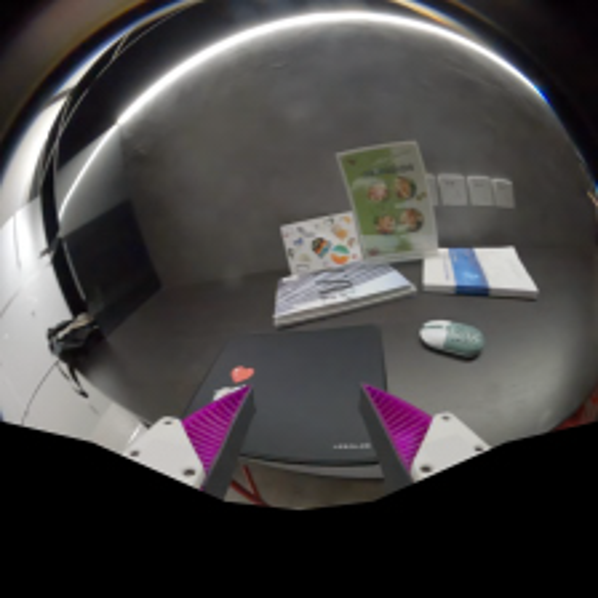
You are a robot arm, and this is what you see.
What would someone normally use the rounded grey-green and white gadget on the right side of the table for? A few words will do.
Moving a computer's cursor
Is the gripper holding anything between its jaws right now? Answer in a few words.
No, it's holding nothing
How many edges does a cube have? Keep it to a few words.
Twelve edges
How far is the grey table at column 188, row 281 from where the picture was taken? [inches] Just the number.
36.0
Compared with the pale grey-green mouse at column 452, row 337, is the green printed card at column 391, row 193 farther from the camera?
Yes.
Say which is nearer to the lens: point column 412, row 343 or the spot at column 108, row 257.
point column 412, row 343
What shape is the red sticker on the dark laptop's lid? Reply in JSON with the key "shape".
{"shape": "heart"}
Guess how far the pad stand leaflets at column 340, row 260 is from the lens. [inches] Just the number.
25.8
